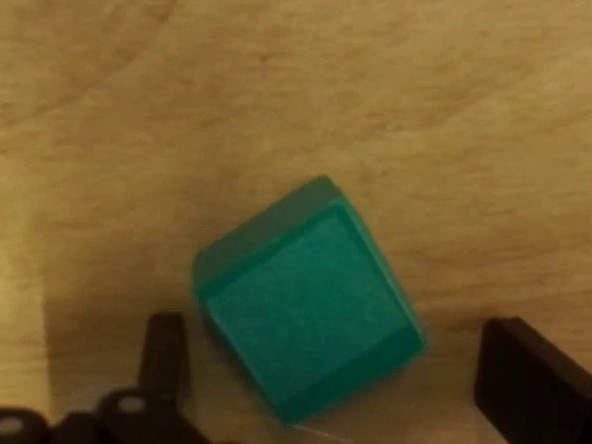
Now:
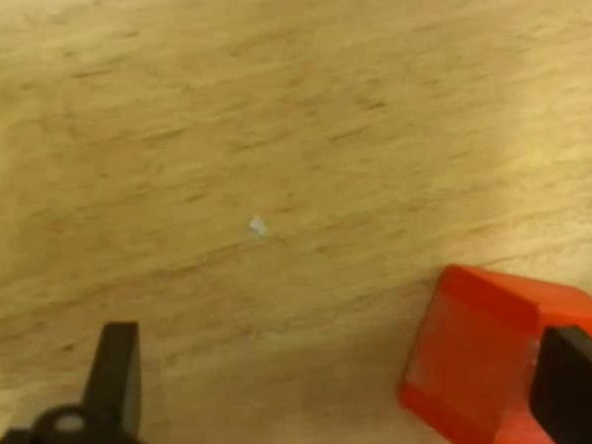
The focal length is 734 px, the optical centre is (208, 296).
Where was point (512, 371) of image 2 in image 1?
moved
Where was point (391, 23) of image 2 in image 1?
out of view
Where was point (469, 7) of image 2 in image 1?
out of view
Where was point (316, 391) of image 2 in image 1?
out of view
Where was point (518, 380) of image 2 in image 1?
moved
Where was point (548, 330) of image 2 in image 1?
on the gripper
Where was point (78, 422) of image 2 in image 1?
on the gripper
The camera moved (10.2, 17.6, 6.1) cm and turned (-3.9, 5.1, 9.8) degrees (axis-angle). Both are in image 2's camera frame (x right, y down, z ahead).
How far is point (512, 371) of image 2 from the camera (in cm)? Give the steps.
Match in image 1: it moved, so can't triangulate
Depth by eye ~ 16.1 cm
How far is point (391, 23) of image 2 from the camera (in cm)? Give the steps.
Match in image 1: out of view, so can't triangulate
Depth by eye ~ 16.2 cm
